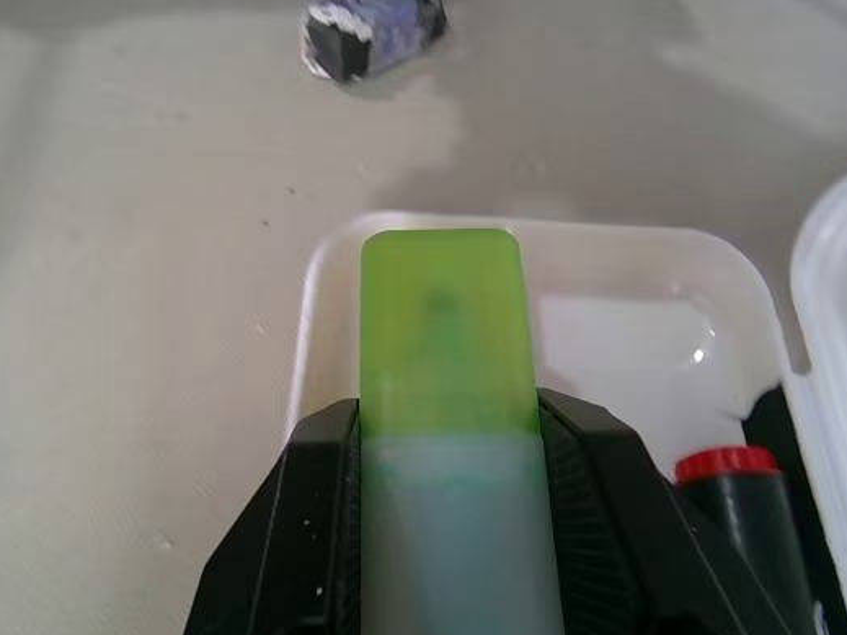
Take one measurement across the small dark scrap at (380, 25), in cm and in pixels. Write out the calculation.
True size ≈ 4.3 cm
Opposite edges: (302, 55), (443, 1)
Size in pixels = √((443 - 302)² + (55 - 1)²) = 151 px
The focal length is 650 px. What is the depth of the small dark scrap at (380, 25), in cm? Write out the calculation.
Distance = focal length · true size / size in pixels = 650 · 4.3 / 151 = 18.5 cm
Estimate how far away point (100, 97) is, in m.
0.18
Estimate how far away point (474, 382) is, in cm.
9.2
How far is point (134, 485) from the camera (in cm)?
12.7
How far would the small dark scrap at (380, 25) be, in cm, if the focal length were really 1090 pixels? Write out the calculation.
Distance = focal length · true size / size in pixels = 1090 · 4.3 / 151 = 31.0 cm
